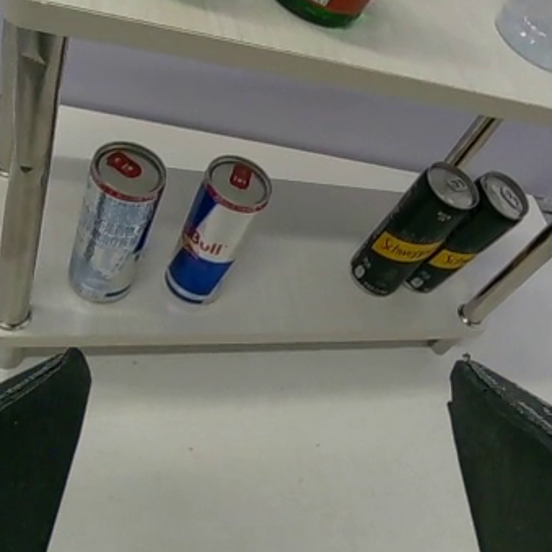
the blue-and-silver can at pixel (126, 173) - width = 5.0cm
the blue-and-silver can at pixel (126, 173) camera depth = 44.1cm
